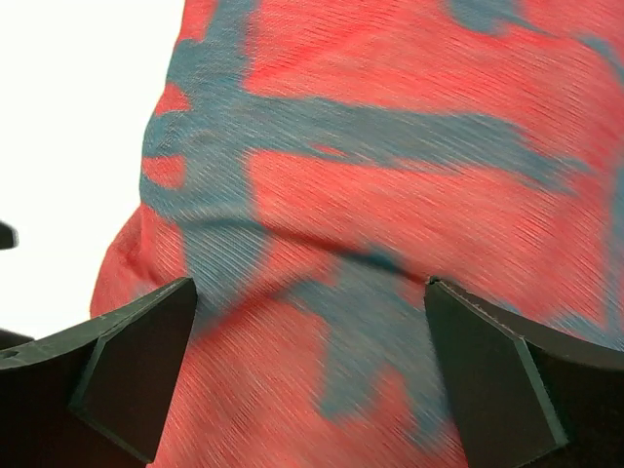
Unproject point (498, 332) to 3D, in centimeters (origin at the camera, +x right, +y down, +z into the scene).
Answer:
(4.4, 2.3, 8.9)

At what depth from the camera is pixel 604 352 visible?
72 millimetres

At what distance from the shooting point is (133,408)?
0.320 ft

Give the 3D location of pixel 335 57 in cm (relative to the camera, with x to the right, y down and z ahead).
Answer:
(1.3, -8.2, 17.8)

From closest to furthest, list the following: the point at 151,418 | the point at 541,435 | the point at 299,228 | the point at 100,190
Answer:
the point at 541,435
the point at 151,418
the point at 299,228
the point at 100,190

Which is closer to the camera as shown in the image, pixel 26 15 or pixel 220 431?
pixel 220 431

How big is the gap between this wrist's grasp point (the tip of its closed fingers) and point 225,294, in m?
0.034

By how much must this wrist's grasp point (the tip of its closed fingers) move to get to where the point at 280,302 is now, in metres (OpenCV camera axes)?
(-0.011, 0.007, 0.003)

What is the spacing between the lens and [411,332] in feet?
0.461

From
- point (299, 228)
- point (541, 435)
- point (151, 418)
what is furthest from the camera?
point (299, 228)

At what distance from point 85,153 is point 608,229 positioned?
0.426m

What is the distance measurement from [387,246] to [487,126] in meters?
0.066

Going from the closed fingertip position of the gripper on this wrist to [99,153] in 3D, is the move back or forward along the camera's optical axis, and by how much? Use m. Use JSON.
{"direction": "forward", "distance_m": 0.235}

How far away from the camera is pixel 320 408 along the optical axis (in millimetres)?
139

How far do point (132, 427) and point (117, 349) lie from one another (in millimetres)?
23

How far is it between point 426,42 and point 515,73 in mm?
41

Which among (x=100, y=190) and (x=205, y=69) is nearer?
(x=205, y=69)

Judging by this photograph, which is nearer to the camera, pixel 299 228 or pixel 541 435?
pixel 541 435

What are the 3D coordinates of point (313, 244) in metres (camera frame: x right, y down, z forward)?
(0.002, 0.005, 0.152)

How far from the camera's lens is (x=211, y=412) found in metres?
0.148

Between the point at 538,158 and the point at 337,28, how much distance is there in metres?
0.108

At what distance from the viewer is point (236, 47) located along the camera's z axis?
0.638 feet

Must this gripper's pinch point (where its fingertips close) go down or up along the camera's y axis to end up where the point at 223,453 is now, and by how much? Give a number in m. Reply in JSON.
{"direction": "down", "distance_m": 0.062}

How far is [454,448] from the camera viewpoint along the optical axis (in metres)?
0.128

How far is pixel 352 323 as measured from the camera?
5.69 inches

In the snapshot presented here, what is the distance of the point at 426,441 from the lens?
130 millimetres

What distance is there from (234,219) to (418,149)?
3.16 inches
